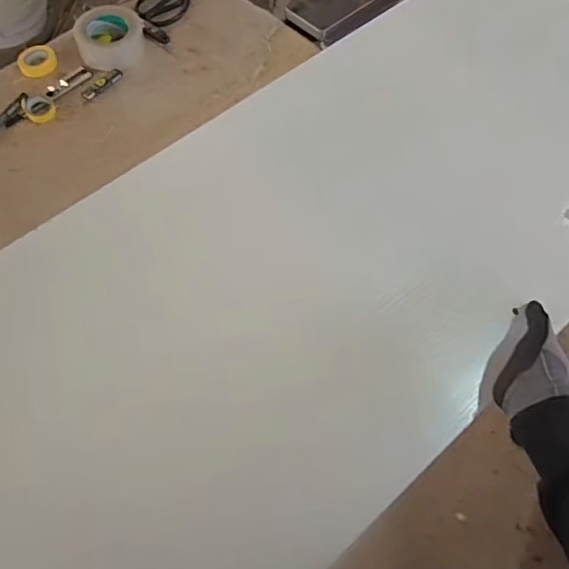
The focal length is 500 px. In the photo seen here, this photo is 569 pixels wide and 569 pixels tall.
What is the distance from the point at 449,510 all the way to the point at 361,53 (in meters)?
1.25

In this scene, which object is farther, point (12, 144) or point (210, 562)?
point (12, 144)

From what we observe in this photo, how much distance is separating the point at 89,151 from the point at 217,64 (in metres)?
0.28

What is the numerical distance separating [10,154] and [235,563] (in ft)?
2.22

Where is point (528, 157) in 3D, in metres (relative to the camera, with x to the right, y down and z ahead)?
(0.351, -0.186, 0.750)

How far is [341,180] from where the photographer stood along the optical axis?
2.282 ft

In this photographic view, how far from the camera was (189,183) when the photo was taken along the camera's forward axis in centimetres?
67.1

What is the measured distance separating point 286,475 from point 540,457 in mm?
286

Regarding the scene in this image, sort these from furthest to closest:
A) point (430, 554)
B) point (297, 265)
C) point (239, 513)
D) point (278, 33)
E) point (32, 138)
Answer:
1. point (430, 554)
2. point (278, 33)
3. point (32, 138)
4. point (297, 265)
5. point (239, 513)

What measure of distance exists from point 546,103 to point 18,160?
2.725ft

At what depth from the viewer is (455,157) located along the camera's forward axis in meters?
0.74

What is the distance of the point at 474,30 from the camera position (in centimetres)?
80.4

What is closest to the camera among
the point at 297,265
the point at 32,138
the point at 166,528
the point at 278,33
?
the point at 166,528

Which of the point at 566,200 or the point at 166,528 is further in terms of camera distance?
the point at 566,200

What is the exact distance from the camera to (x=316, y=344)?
69.9 centimetres

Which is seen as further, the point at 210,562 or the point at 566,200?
the point at 566,200

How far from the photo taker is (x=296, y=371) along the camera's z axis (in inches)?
27.13

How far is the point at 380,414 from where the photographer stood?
69.3 centimetres

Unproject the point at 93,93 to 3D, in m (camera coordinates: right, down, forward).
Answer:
(-0.337, -0.335, 0.819)

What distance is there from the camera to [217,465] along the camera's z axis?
0.63m

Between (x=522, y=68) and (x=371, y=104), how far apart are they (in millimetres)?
269

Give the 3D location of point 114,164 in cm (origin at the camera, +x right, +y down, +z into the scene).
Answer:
(-28.0, -19.8, 78.0)

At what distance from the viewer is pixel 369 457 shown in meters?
0.68
